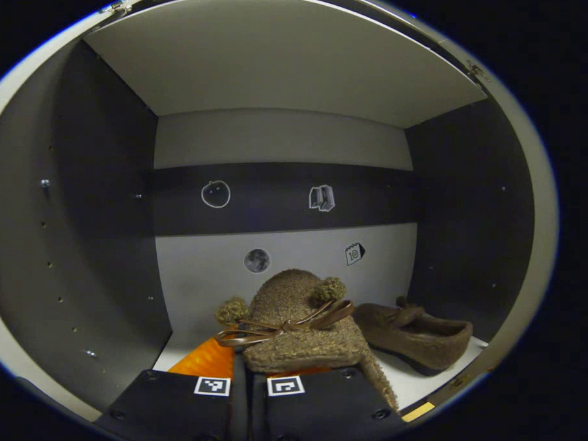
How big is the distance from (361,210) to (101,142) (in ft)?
1.261

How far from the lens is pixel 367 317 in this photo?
0.964 feet

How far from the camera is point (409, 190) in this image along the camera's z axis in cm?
38.7

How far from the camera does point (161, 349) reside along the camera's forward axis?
20.8 centimetres

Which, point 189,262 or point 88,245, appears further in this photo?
point 189,262

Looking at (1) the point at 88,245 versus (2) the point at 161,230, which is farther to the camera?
(2) the point at 161,230

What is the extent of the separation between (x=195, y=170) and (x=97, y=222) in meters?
0.182

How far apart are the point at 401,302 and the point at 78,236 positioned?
1.369ft

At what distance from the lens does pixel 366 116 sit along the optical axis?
1.135 ft

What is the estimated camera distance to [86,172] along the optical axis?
0.105 metres

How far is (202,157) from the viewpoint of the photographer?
28.3 centimetres

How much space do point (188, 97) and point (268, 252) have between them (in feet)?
0.994

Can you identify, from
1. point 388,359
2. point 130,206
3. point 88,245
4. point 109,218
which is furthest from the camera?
point 388,359

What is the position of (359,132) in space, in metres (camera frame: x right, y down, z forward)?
(0.135, -0.189, 0.353)

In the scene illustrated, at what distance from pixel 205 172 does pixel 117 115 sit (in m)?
0.167

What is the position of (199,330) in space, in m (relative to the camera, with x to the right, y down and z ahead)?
(-0.155, 0.220, 0.284)

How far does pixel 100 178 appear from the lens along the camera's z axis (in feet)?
0.423

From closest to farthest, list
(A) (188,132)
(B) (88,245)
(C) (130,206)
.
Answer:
(B) (88,245) → (C) (130,206) → (A) (188,132)

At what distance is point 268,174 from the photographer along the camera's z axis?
12.06 inches

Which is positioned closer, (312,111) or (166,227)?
(166,227)

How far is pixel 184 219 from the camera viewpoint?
0.277 meters

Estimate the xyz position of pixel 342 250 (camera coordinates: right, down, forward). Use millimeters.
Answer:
(84, 56, 341)

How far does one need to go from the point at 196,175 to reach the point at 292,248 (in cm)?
19.6
